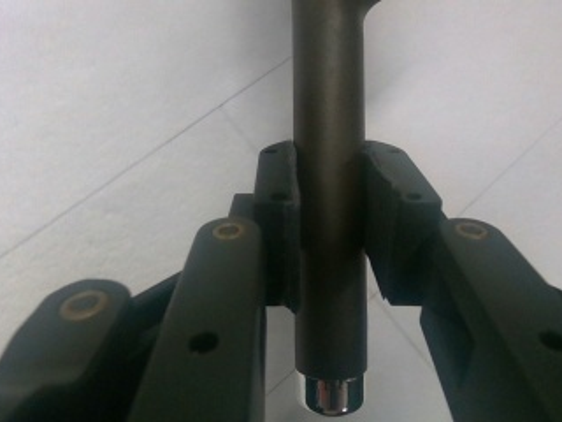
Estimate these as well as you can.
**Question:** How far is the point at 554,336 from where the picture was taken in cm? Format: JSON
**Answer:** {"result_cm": 5.3}

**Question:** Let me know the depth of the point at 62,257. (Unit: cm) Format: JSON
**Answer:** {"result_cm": 13.4}

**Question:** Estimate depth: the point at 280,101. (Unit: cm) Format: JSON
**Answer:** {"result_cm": 15.1}

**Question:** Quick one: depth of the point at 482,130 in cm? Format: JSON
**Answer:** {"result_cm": 15.8}

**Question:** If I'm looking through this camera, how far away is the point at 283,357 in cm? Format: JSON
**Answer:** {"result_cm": 13.7}

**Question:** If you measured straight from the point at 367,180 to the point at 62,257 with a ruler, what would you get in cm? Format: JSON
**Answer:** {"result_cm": 10.6}

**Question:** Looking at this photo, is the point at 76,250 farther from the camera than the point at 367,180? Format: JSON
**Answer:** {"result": true}

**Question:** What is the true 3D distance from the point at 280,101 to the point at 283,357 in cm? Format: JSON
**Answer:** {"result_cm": 9.7}

